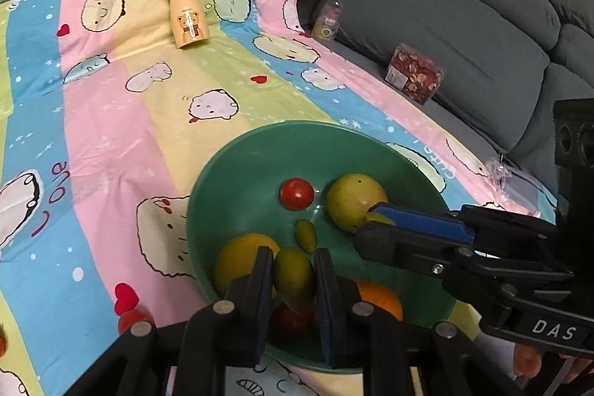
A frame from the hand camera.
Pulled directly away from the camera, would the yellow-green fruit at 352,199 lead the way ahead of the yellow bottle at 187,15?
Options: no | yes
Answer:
no
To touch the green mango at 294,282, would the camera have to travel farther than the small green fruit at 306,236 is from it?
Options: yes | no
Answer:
no
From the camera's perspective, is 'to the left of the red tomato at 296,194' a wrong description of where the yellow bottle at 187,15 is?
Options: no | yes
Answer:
no
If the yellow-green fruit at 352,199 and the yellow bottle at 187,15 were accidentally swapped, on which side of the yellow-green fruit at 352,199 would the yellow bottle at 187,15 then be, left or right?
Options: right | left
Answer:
right
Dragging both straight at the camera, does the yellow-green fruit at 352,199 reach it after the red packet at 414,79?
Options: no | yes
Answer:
no
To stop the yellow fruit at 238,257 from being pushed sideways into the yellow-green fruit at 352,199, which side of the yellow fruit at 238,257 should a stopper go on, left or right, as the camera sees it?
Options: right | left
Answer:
right
